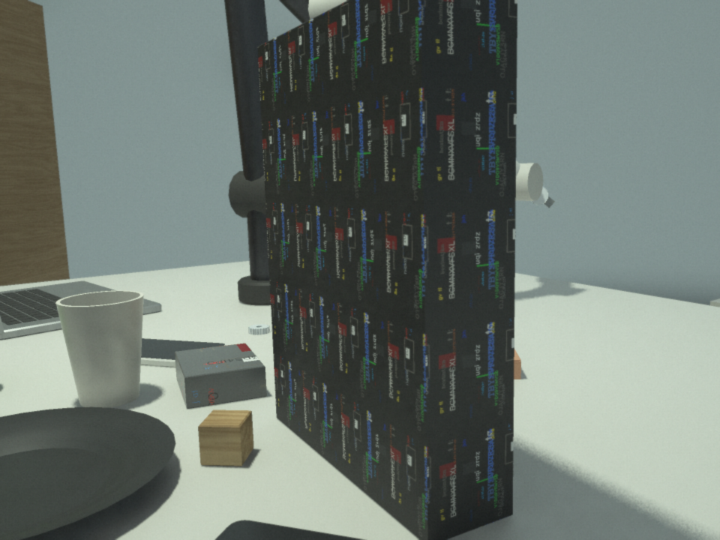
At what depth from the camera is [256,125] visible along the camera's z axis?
935 millimetres

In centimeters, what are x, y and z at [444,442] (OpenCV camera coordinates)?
(4.4, 9.0, 33.5)

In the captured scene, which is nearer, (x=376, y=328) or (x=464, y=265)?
(x=464, y=265)

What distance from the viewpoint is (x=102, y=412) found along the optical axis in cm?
49.8

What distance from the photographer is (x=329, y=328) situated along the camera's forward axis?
1.367 ft

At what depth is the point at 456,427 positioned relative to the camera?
0.34m

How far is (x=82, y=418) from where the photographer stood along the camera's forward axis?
494mm

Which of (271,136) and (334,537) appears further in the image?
(271,136)

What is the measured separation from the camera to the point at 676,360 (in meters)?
0.64

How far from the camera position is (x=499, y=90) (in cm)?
32.5

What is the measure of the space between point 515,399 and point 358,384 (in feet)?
0.70

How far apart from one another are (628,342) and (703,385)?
14.4cm

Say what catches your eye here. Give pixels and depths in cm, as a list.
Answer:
- gear (259, 329): 79.2 cm
- cup (104, 345): 54.2 cm

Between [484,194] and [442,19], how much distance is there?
8.7cm

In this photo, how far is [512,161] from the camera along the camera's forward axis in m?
0.33

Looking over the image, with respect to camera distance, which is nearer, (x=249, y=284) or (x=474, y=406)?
(x=474, y=406)

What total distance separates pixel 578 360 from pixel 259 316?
439mm

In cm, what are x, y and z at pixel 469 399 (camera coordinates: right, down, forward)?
(5.8, 6.9, 34.0)
